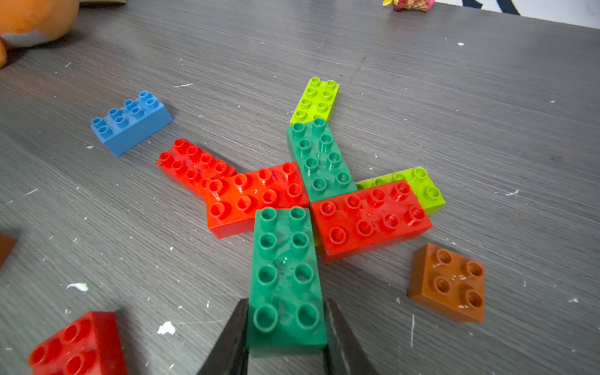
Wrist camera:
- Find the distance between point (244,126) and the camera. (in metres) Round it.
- 0.22 metres, roughly.
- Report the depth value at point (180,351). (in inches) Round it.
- 5 inches, roughly.
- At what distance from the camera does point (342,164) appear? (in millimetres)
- Approximately 141 millimetres.
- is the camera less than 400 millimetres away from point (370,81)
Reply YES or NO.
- YES
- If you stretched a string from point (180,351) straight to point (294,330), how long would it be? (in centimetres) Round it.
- About 10 centimetres.
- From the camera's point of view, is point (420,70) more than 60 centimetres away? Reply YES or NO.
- NO
